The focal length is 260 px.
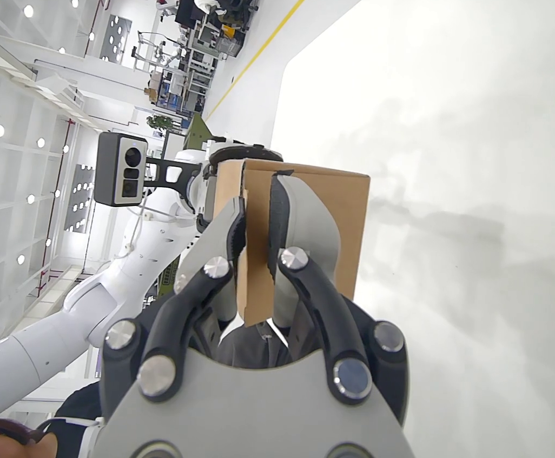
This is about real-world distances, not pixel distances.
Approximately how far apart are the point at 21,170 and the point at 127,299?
6019 millimetres

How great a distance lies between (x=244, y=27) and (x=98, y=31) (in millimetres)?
4098

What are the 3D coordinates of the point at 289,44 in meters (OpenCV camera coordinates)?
(0.097, -1.633, 2.099)

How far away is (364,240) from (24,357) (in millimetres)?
495

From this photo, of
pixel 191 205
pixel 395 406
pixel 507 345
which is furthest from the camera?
pixel 191 205

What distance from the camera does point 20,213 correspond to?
4.406 m

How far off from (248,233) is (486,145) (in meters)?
0.229

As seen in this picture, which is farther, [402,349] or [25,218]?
[25,218]

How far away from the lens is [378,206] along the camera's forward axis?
32.5 cm

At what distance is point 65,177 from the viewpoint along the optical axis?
206.97 inches

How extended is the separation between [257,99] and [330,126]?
2.611m

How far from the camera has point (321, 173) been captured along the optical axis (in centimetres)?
14.7

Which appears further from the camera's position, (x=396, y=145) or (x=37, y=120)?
(x=37, y=120)

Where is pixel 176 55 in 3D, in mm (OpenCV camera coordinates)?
(-2041, -3432, 4602)

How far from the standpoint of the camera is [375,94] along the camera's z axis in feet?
1.115

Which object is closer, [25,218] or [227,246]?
[227,246]

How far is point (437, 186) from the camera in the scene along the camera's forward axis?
0.850 ft

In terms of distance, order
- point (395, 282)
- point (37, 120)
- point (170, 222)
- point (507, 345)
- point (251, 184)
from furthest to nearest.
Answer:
1. point (37, 120)
2. point (170, 222)
3. point (395, 282)
4. point (507, 345)
5. point (251, 184)

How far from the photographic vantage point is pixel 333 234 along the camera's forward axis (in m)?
0.103

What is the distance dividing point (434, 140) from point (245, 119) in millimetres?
2980

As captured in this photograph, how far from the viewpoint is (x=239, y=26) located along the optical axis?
137.88 inches

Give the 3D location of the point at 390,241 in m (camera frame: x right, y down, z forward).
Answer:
(0.128, 0.016, 0.307)

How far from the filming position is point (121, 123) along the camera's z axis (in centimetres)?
546.7
